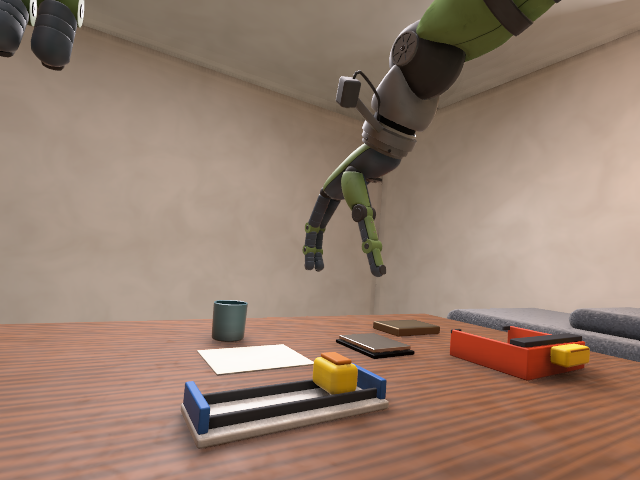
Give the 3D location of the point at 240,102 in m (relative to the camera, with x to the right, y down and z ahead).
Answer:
(-0.806, -1.393, 3.528)

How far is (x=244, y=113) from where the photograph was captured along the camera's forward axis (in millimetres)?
3550

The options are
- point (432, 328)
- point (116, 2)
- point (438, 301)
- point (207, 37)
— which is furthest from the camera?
point (438, 301)

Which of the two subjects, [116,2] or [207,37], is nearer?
[116,2]

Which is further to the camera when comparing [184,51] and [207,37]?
[184,51]

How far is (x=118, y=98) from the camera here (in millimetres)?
2966

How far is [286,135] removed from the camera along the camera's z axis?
3799mm

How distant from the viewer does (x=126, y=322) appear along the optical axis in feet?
2.641

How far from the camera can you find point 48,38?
0.143 m

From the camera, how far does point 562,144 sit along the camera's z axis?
2.746 m

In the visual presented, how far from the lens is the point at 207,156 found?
335.5 cm

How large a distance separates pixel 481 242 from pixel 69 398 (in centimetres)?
338.1

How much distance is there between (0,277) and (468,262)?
386.8cm

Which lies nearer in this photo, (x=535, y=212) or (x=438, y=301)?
(x=535, y=212)

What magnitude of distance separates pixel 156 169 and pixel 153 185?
0.484 feet

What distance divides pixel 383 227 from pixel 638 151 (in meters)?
2.516

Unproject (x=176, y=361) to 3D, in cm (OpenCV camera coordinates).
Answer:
(-23.0, 19.5, 55.9)

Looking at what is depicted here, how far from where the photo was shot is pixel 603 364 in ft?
2.494

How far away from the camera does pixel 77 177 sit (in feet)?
9.231

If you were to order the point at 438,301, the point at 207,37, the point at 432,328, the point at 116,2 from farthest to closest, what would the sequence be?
the point at 438,301 > the point at 207,37 > the point at 116,2 > the point at 432,328

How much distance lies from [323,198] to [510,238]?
3.046 meters

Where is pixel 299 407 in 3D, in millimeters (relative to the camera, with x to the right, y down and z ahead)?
(-23, 186, 388)

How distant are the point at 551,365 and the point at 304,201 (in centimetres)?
339.4
